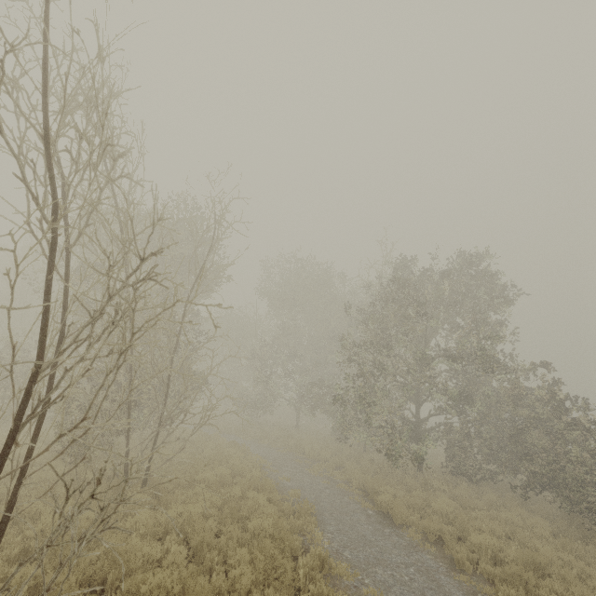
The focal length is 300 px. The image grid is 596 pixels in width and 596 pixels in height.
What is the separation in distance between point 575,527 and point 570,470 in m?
1.99

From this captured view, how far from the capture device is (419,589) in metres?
6.68

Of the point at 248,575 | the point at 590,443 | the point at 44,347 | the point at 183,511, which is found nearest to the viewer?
the point at 44,347

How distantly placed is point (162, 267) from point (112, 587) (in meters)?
15.3

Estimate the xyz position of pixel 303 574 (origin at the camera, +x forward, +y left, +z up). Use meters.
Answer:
(6.25, -0.11, -5.79)

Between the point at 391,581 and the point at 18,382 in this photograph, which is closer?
the point at 391,581

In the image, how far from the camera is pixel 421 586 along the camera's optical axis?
22.3ft

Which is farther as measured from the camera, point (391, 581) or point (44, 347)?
point (391, 581)

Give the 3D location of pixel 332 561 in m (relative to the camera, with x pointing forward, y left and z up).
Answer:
(7.17, -0.84, -6.33)

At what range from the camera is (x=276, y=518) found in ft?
25.1

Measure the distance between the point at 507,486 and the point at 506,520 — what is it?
18.4 ft

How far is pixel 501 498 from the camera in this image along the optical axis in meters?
13.0

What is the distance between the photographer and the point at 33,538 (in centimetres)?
620

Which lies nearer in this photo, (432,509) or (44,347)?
(44,347)

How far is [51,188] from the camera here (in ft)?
11.9

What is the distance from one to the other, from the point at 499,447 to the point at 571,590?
9.43 meters

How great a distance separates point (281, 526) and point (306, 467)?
26.6 feet

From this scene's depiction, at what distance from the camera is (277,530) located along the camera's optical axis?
759 cm

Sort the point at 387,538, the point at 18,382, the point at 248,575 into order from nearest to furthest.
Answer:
the point at 248,575, the point at 387,538, the point at 18,382

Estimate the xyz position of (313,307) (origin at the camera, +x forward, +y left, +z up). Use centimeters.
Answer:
(3008, -155, -99)

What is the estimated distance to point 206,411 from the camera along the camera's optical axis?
9.87m

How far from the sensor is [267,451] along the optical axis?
18.5m

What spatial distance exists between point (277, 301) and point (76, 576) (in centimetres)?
2140
